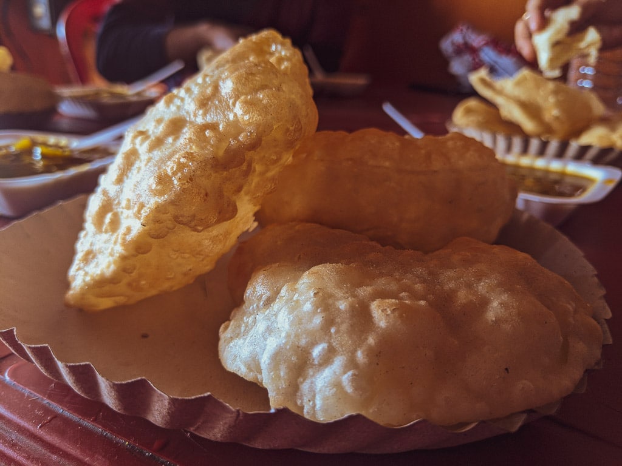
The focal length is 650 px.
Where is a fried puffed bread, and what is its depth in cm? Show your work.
Location: (403, 329)
Edge pixels: (234, 314), (598, 344)
Size in pixels = √((598 − 234)² + (344 − 314)²) = 365 px
Physical size ≈ 12.5 cm
Distance = focal length × physical size ÷ size in pixels = 650 × 12.5 ÷ 365 = 22.3 cm
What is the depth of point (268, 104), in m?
0.254
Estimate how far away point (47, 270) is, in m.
0.313
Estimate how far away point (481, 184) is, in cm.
30.6
